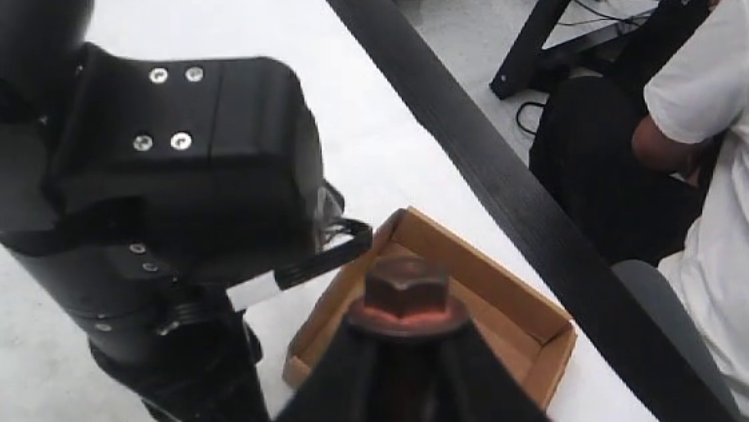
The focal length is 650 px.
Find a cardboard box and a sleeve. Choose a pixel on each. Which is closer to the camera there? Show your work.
Cardboard box: at (529, 333), depth ≈ 50.5 cm
Sleeve: at (694, 96), depth ≈ 70.0 cm
Comparison: 50.5 < 70.0
Closer to the camera: cardboard box
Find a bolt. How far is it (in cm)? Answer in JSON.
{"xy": [158, 74], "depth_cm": 20.2}
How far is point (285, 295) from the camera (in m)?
0.475
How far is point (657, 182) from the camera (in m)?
0.856
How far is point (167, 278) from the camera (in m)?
0.232
